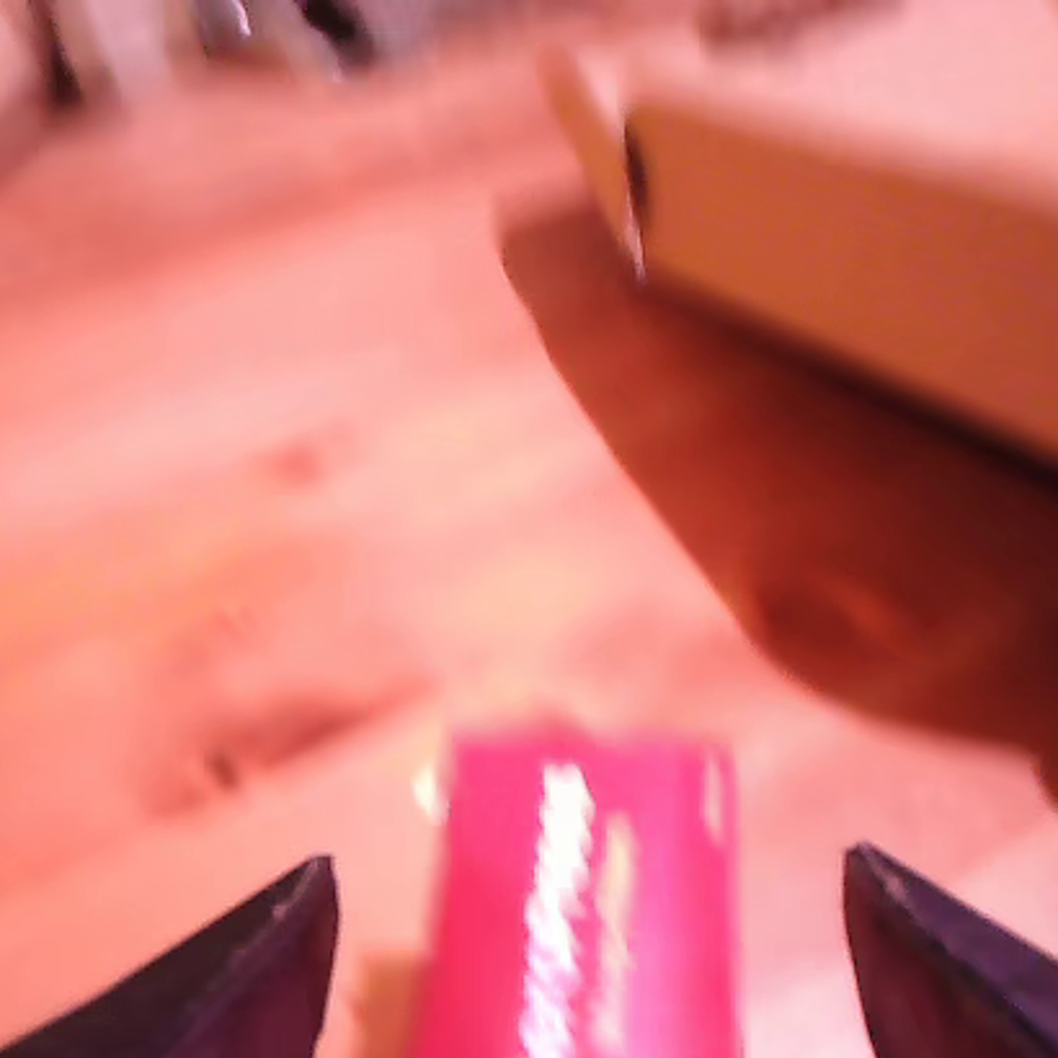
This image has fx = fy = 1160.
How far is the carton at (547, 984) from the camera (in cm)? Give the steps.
Real size ≈ 3.7 cm
Edge pixels: (421, 984), (731, 984)
Apparent size = 731 - 421 = 310 px
Distance = focal length × real size / apparent size = 1160 × 3.7 / 310 = 13.8 cm
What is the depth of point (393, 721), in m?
0.245
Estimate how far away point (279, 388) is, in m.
0.316
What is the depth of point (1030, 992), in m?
0.092
